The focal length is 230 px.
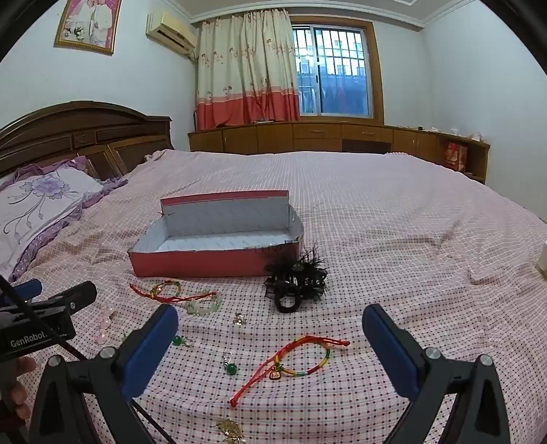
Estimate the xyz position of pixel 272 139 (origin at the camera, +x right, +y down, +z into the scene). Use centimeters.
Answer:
(-1.1, -85.7, 220.9)

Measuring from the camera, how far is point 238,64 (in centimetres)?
210.6

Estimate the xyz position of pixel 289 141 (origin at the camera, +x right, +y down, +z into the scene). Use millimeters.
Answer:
(164, -829, 2207)

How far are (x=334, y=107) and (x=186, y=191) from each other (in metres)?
2.452

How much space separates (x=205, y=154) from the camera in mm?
1304

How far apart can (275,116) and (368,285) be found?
90.87 inches

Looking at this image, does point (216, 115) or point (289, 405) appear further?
point (216, 115)

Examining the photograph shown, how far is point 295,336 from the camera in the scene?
7.84 inches

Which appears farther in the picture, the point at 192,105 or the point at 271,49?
the point at 192,105

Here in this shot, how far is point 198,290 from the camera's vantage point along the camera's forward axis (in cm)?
27.6

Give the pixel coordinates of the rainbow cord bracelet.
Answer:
(298,365)

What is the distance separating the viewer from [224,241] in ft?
1.363

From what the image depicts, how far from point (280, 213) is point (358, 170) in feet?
1.913

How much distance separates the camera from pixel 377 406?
115 millimetres

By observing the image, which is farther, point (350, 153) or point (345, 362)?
point (350, 153)

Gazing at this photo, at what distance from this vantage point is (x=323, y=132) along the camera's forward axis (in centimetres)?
215.4

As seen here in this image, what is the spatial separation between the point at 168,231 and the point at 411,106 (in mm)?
3105

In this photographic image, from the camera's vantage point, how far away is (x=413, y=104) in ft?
7.263
